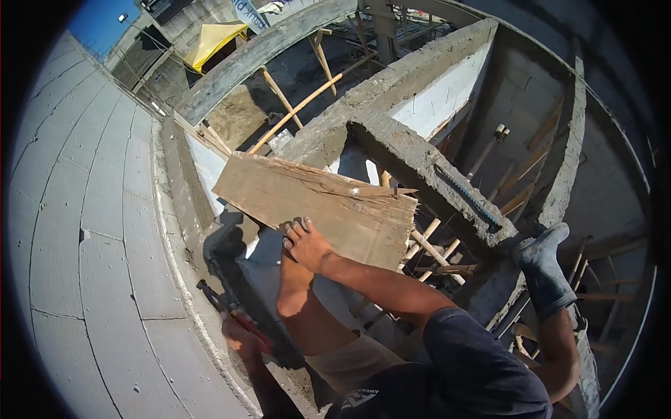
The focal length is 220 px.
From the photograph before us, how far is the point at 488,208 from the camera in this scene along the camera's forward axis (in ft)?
1.784

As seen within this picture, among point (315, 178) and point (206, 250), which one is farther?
point (206, 250)

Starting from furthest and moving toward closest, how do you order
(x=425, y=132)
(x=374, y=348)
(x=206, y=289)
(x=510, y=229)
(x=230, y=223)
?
1. (x=425, y=132)
2. (x=230, y=223)
3. (x=510, y=229)
4. (x=374, y=348)
5. (x=206, y=289)

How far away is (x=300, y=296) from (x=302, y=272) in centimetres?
8.4

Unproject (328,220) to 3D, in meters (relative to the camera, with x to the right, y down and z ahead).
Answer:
(-0.022, 0.010, 0.517)

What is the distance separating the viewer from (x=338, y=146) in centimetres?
83.9

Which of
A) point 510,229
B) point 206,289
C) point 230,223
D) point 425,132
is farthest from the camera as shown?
point 425,132

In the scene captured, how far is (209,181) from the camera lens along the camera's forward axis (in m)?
1.212

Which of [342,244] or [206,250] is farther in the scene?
[206,250]

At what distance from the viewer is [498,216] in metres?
0.528

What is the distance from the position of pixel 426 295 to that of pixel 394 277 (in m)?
0.066

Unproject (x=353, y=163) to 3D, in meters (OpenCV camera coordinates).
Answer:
(0.078, -0.259, 1.041)

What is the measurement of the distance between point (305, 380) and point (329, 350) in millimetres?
344

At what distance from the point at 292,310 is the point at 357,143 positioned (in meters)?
0.731

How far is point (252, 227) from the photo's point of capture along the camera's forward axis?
0.836m

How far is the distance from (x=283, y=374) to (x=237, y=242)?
0.555 m

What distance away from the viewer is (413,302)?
0.285m

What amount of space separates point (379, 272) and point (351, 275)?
5.2 cm

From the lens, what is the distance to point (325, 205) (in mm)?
527

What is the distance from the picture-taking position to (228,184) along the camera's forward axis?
2.420ft

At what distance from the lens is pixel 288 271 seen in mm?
528

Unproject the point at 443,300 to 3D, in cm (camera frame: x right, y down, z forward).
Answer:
(15.9, 12.8, 27.8)
